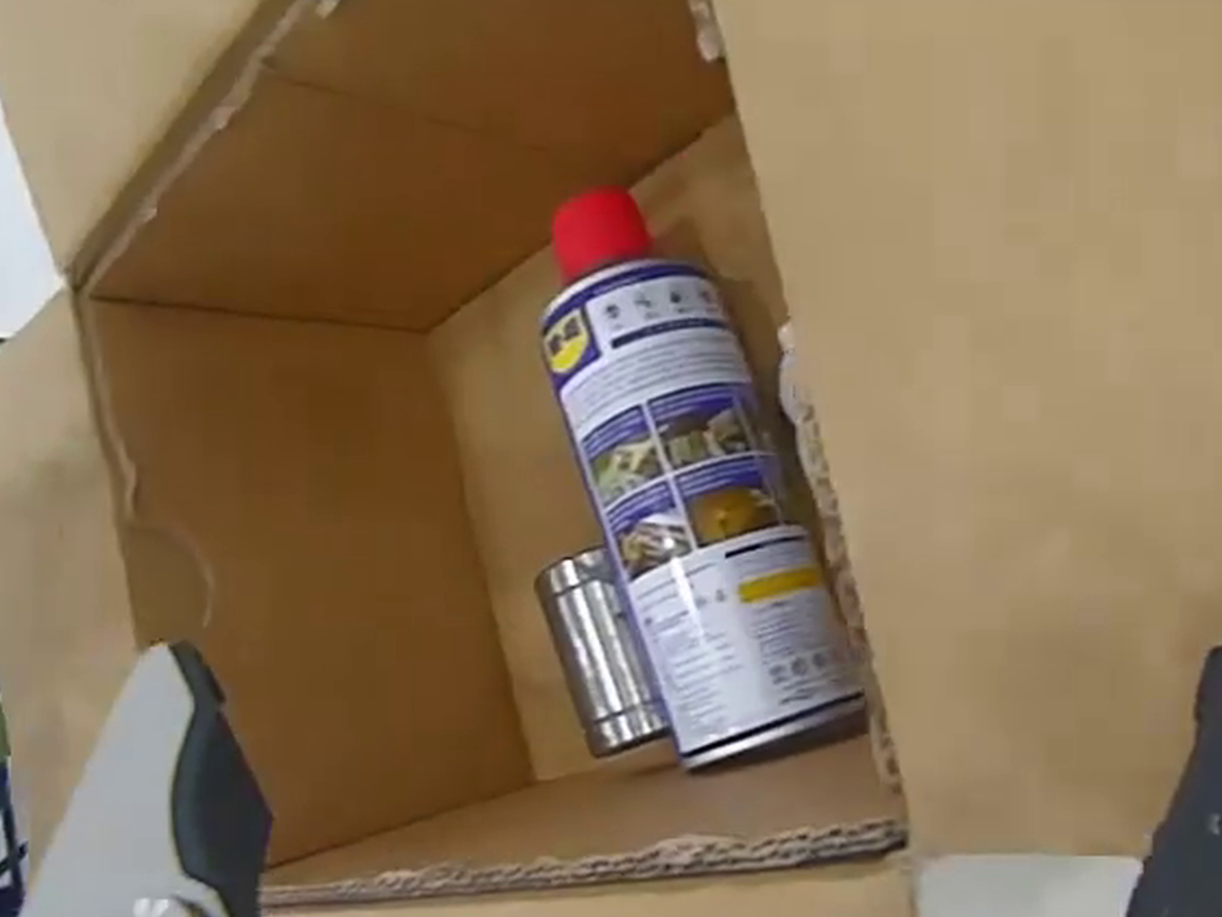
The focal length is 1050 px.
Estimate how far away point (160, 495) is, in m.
0.39
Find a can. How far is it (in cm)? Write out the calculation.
Location: (713, 554)
Opposite edges: (593, 503), (774, 439)
Apparent size = √((774 - 593)² + (503 - 439)²) = 192 px
Real size ≈ 6.1 cm
Distance from the camera = focal length · real size / apparent size = 1050 · 6.1 / 192 = 33.4 cm
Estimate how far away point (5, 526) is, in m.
0.42
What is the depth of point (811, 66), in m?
0.18
